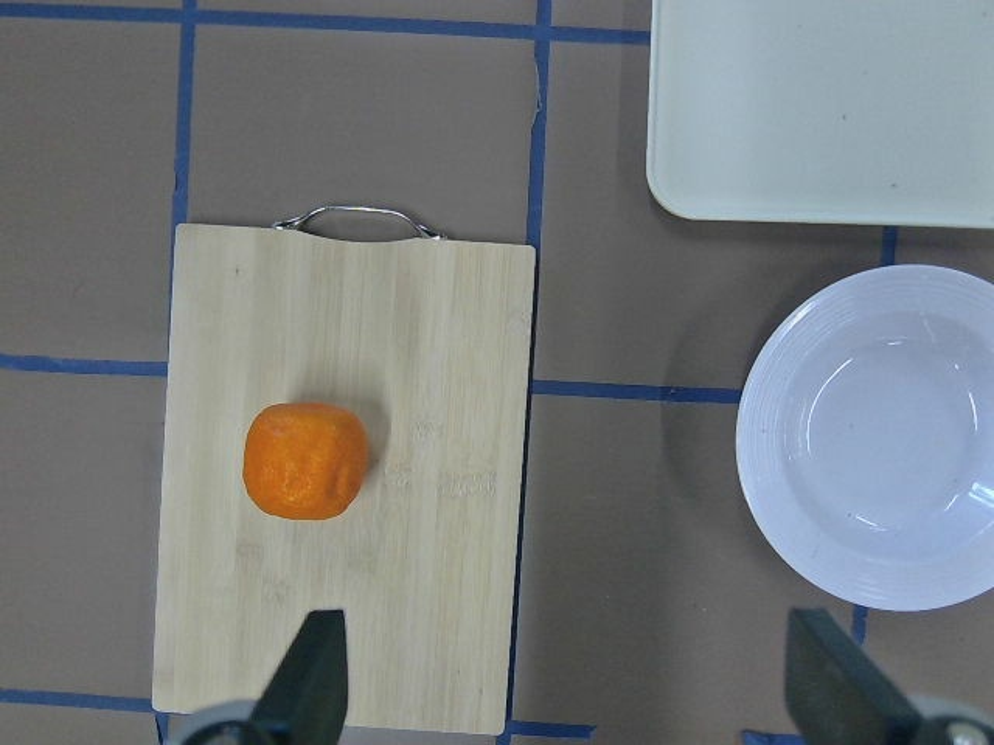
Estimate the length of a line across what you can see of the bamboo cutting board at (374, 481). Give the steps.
Real size: about 24.3 cm
Edge pixels: (164, 467), (519, 491)
Size in the image = sqrt((519 - 164)^2 + (491 - 467)^2) = 356 px
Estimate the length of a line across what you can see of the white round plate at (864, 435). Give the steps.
Real size: about 21.4 cm
Edge pixels: (865, 272), (865, 604)
Size in the image = 604 - 272 = 332 px
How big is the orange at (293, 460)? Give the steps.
Real size: about 7.2 cm
Edge pixels: (244, 460), (367, 460)
Size in the image = 367 - 244 = 123 px
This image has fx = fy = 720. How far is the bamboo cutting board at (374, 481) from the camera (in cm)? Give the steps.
Depth = focal length * real size / size in the image = 720 * 24.3 / 356 = 49.1 cm
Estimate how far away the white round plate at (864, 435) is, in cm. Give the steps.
Depth = focal length * real size / size in the image = 720 * 21.4 / 332 = 46.4 cm
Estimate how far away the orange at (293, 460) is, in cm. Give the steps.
Depth = focal length * real size / size in the image = 720 * 7.2 / 123 = 42.1 cm
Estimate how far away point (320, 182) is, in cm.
49.2
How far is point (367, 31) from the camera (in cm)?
48.9
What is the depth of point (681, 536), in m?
0.496
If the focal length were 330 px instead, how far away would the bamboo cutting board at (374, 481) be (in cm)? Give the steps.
Depth = focal length * real size / size in the image = 330 * 24.3 / 356 = 22.5 cm
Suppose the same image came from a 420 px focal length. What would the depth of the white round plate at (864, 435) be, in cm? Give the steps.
Depth = focal length * real size / size in the image = 420 * 21.4 / 332 = 27.1 cm
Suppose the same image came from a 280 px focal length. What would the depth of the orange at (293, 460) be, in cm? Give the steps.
Depth = focal length * real size / size in the image = 280 * 7.2 / 123 = 16.4 cm
